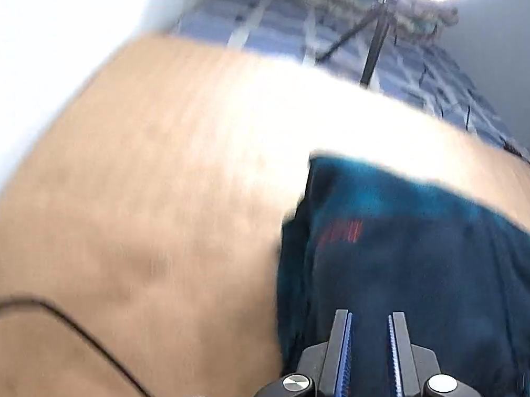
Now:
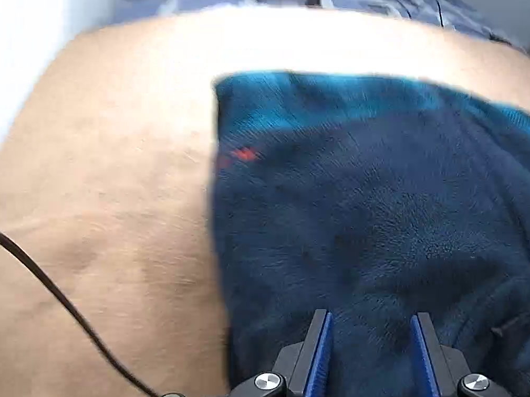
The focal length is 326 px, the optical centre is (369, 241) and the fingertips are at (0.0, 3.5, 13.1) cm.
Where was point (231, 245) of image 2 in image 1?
[301, 300]
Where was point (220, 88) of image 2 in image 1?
[323, 165]
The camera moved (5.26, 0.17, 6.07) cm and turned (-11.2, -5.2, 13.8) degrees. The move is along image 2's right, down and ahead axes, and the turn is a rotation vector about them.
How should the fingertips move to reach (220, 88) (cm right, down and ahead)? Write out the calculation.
Match in image 1: (323, 165)
Lens distortion: too large to triangulate
Estimated depth ~ 16.5 cm
Right of the camera ~ -8.9 cm
Down from the camera ~ -9.1 cm
Offset = (right, down, depth) - fingertips = (-8.9, -9.1, 16.5) - (0.0, 3.5, 13.1) = (-8.9, -12.6, 3.4) cm
Is that point where the fingertips would close? no
